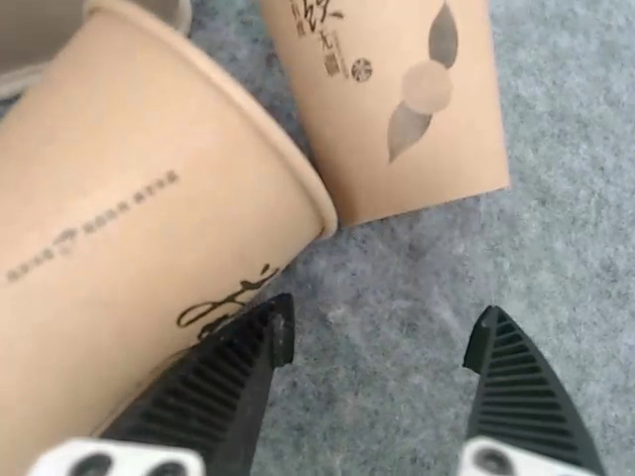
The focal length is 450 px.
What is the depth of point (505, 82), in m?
0.20
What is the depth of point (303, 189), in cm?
9.0
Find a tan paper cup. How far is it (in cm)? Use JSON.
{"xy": [395, 89], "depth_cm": 11.2}
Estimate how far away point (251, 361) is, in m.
0.10
